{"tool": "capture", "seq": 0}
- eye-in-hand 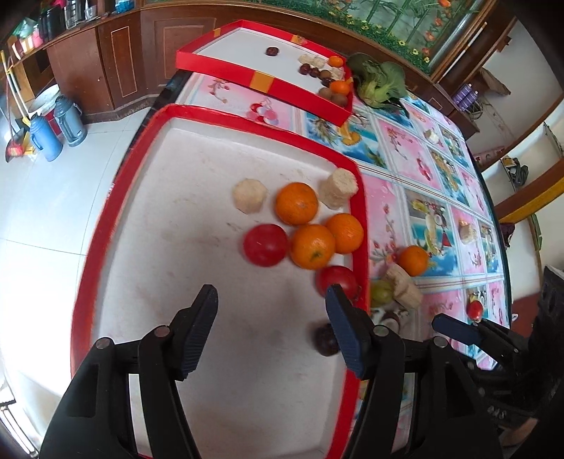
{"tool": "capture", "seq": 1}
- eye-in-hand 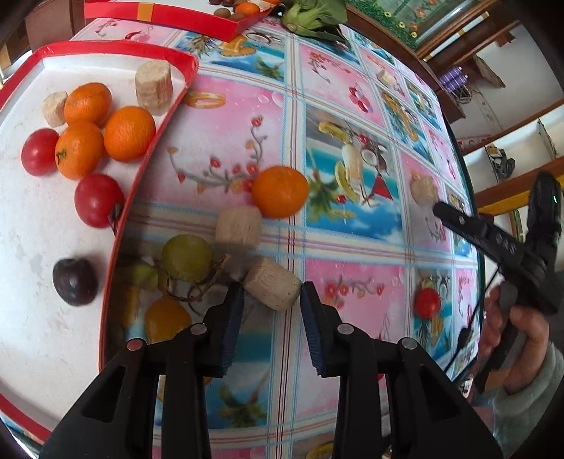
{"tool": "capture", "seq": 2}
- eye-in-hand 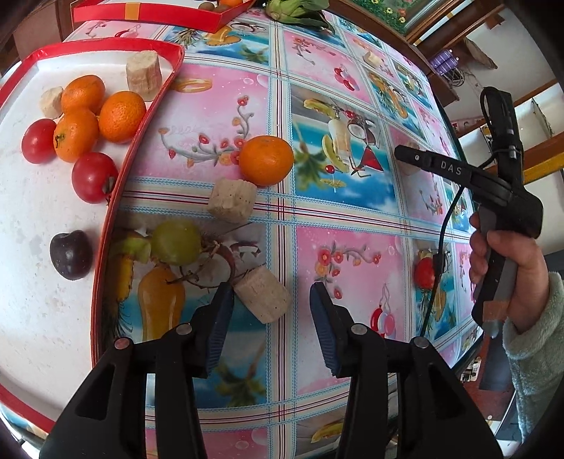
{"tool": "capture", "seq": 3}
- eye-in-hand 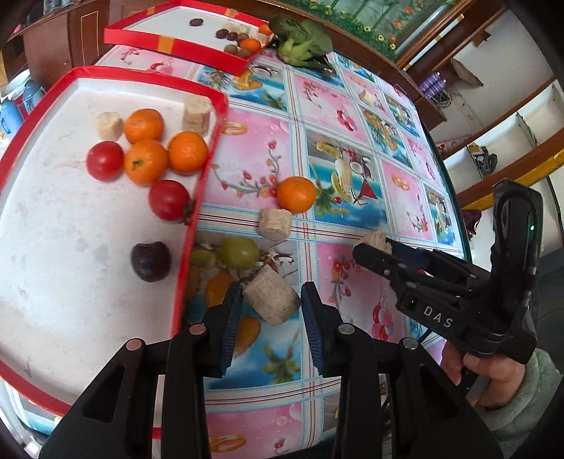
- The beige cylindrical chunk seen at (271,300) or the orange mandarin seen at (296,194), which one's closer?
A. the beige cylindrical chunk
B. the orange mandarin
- A
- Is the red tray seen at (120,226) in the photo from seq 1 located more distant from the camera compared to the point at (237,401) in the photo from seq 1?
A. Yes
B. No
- B
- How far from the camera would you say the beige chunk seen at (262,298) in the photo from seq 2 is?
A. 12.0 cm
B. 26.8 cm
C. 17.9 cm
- A
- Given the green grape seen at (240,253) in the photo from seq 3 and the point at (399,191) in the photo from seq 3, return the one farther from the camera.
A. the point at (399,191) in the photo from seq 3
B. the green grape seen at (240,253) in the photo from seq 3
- A
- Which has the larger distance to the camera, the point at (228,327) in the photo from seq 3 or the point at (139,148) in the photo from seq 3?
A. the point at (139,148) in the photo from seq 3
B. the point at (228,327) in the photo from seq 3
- A
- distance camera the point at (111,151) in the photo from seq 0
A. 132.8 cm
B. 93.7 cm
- B
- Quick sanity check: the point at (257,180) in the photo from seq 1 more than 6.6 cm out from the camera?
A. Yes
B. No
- A
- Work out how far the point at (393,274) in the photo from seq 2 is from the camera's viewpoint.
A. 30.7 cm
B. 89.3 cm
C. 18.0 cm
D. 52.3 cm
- C
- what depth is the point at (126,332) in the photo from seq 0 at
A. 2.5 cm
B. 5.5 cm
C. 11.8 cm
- C
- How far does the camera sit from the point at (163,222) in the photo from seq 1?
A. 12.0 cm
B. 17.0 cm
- A
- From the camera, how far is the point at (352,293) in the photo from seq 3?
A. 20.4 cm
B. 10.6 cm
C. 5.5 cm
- A
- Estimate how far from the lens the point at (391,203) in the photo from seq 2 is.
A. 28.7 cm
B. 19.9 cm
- B
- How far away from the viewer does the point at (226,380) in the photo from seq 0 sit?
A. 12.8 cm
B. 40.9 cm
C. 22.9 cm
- A
